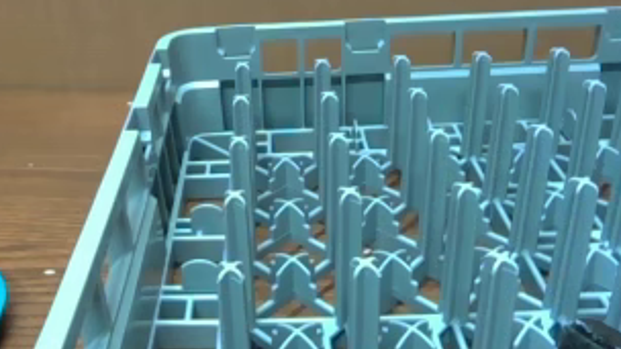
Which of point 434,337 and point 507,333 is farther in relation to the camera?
point 434,337

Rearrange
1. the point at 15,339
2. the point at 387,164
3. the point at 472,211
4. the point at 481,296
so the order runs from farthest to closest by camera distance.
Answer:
1. the point at 387,164
2. the point at 15,339
3. the point at 472,211
4. the point at 481,296

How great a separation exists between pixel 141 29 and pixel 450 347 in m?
0.415

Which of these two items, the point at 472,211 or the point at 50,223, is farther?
the point at 50,223

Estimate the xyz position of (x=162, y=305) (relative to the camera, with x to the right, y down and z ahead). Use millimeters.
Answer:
(-80, 70, 357)

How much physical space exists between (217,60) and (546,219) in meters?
0.248

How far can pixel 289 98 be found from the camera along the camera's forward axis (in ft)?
1.633

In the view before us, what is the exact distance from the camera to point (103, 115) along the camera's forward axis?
23.47 inches

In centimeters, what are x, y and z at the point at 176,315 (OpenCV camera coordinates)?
(-7.3, 7.5, 35.9)

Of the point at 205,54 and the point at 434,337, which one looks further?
the point at 205,54

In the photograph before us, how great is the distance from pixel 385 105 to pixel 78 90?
32.2cm

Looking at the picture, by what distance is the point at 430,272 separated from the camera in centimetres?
40.0

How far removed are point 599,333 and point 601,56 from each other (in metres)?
0.442

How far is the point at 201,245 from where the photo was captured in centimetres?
40.6

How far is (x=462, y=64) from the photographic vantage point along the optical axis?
1.703ft

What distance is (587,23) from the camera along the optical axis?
19.01 inches

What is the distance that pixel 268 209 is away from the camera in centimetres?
44.6

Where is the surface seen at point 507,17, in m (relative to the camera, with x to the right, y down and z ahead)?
(0.138, -0.112, 0.478)

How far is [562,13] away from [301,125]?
0.658 feet

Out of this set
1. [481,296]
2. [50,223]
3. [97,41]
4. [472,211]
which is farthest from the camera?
[97,41]

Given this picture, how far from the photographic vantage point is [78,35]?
617 millimetres

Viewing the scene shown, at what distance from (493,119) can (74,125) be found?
0.359m

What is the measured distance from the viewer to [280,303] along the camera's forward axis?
360 mm
